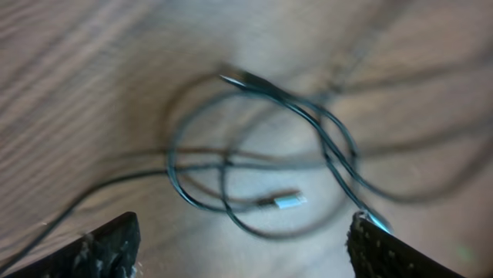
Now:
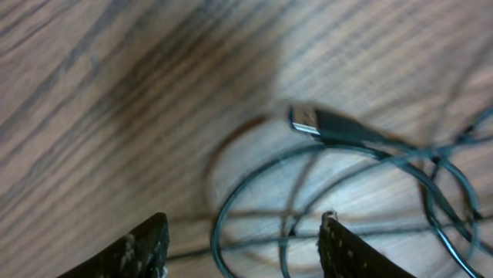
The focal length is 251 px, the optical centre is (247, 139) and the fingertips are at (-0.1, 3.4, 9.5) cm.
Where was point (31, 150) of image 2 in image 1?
[38, 89]
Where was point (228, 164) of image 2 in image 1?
[182, 109]
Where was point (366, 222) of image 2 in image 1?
[281, 159]
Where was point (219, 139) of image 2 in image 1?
[176, 90]
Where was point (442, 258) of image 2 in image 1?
[338, 192]
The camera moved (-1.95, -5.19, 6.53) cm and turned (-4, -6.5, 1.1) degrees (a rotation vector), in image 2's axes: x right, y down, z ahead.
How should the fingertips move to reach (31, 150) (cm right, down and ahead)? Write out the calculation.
Same point in image 1: (38, 89)
Lens distortion: small
With the camera's turn undone = (38, 89) rotated by (4, 6.5, -1.1) degrees = (79, 79)
Shift in y = 79 - 150 = -71 px
Pixels from centre = 79 - 139 = -60 px
Depth = (focal length * move down - pixels from centre * move ahead) / shift = (251 * (-5.19) - (-60) * 6.53) / (-71) = (-1302.69 - (-391.8)) / (-71) = -910.89 / (-71) = 12.8 cm
Right of the camera ~ -11.2 cm
Down from the camera ~ 0.6 cm
Offset = (right, down, depth) - fingertips = (-11.2, 0.6, 12.8) - (-0.1, 3.4, 9.5) = (-11.1, -2.8, 3.3) cm
Is that point where the fingertips would close? no
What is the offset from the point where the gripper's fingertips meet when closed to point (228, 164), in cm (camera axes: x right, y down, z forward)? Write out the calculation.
Same point in image 1: (182, 109)
Lens distortion: small
With the camera's turn undone = (182, 109) rotated by (4, 6.5, -1.1) degrees = (210, 93)
Shift in y = 93 - 164 = -71 px
Pixels from centre = 93 - 139 = -46 px
Depth = (focal length * move down - pixels from centre * move ahead) / shift = (251 * (-5.19) - (-46) * 6.53) / (-71) = (-1302.69 - (-300.38)) / (-71) = -1002.31 / (-71) = 14.1 cm
Right of the camera = (x - centre x) * depth / focal length = (228 - 247) * 14.1 / 251 = -1.1 cm
Down from the camera = (y - centre y) * depth / focal length = (164 - 139) * 14.1 / 251 = 1.4 cm
Offset = (right, down, depth) - fingertips = (-1.1, 1.4, 14.1) - (-0.1, 3.4, 9.5) = (-1.0, -2.0, 4.6) cm
Is that point where the fingertips would close? no
